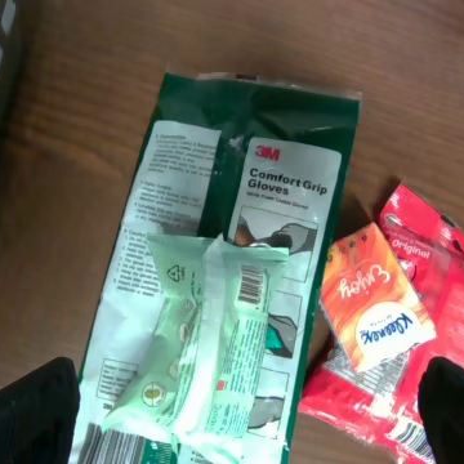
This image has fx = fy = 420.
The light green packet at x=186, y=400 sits fourteen centimetres from the gripper's fingertips.
